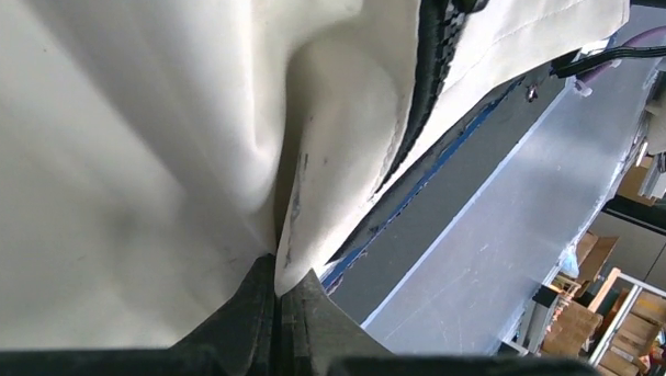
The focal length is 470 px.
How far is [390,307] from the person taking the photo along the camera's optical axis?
0.932 feet

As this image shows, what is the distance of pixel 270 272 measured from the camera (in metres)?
0.122

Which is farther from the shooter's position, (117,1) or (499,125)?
(499,125)

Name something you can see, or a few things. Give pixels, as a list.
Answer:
- dark zipper [433,41]

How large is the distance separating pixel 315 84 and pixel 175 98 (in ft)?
0.130

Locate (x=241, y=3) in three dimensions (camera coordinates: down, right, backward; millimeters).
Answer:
(-41, -21, -105)

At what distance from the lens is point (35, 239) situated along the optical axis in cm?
10.1

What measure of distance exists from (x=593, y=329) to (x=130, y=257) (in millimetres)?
3986

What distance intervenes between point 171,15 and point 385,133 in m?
0.072

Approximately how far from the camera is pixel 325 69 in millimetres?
131

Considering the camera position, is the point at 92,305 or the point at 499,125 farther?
the point at 499,125

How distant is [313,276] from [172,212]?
4.4cm

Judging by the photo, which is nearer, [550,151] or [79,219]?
[79,219]

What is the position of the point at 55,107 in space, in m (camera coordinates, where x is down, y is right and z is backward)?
(-0.017, -0.059, -0.095)

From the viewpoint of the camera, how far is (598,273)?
350.4cm

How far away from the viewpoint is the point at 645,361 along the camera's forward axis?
3472mm

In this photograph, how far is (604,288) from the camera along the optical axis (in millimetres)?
3645

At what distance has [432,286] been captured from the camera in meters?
0.328
